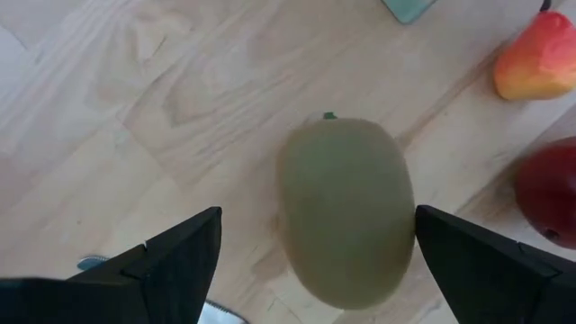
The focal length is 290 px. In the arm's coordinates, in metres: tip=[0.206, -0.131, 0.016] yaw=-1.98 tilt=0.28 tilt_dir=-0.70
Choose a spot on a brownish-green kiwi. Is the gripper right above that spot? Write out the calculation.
Brownish-green kiwi: at (346, 211)
Going straight down, the gripper lands at: (316, 215)
Error right in the picture: about 0.010 m
Error up in the picture: about 0.001 m
Picture right, in the arm's axes = (cos(yaw), sin(yaw)) = (cos(-1.98), sin(-1.98)) = (-0.398, -0.917)
Picture up, in the arm's axes = (-sin(yaw), cos(yaw)) = (0.917, -0.398)
Move = error right * picture right + error up * picture up = 0.010 * (-0.398, -0.917) + 0.001 * (0.917, -0.398) = (-0.003, -0.010) m
Target = tip + move = (0.206, -0.131) + (-0.003, -0.010) = (0.203, -0.141) m
Distance to move = sqrt((-0.003)^2 + (-0.010)^2) = 0.010 m
Lined up (within 0.02 m)? 0.010 < 0.02, so yes
